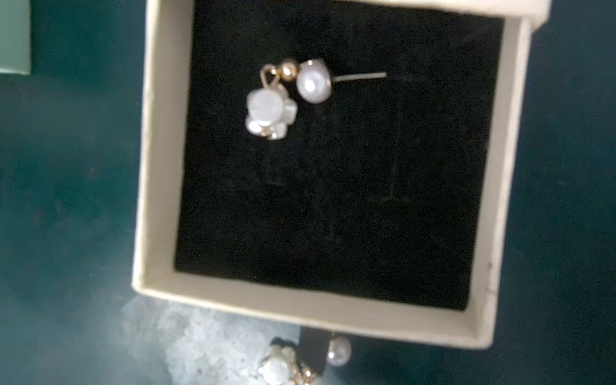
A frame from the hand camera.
In camera coordinates, the spot at pixel (46,106) has a depth of 132 mm.
The straight-line distance between the spot at pixel (517,210) and the spot at pixel (444,330) is 45 mm.
The spot at pixel (517,210) has a depth from the camera of 103 mm.
The spot at pixel (444,330) appears at a camera distance of 79 mm.
The distance from the camera to the spot at pixel (511,355) is 104 mm.
The 3D distance between the spot at pixel (560,167) and the spot at pixel (77,49) comes to 150 mm.
By my estimate, the spot at pixel (77,49) is 129 mm from the camera.
